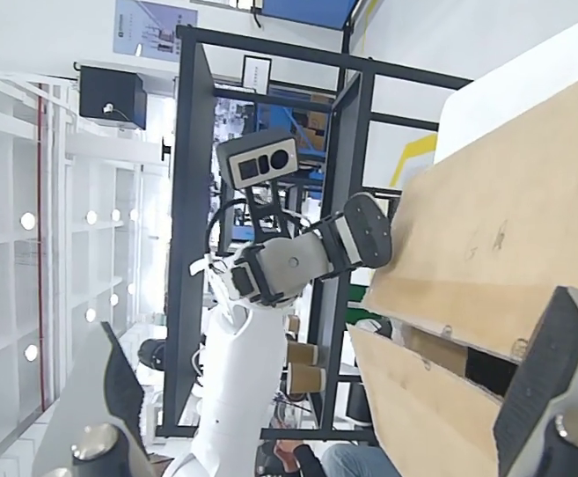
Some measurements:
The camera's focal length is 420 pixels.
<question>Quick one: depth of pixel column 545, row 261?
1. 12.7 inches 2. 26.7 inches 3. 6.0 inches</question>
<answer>3</answer>
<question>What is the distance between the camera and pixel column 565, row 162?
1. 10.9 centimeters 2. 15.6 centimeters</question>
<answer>2</answer>
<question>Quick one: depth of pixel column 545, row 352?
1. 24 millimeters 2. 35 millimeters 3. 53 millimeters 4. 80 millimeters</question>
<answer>4</answer>
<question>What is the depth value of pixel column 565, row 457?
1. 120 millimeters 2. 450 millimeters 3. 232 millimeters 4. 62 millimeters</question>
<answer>4</answer>
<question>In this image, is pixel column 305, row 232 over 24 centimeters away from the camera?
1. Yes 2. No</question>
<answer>1</answer>
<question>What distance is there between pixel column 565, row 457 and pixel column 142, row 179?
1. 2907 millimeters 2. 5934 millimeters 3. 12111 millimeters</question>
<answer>2</answer>
